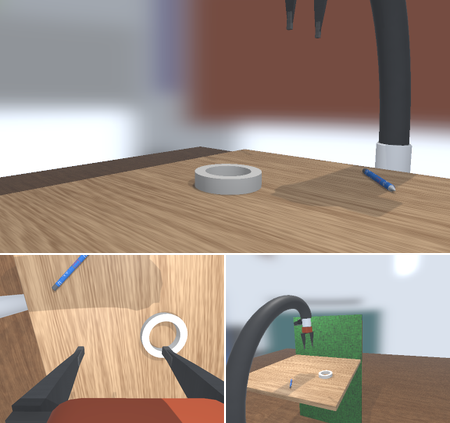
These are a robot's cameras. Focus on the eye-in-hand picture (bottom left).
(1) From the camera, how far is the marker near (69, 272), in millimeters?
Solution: Its depth is about 374 mm.
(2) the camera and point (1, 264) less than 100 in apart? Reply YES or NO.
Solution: YES
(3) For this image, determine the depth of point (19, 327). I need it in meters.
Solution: Roughly 1.354 m.
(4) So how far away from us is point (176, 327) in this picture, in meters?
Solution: Depth: 0.422 m.
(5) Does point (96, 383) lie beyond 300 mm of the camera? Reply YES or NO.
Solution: YES
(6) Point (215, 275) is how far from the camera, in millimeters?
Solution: 395 mm.
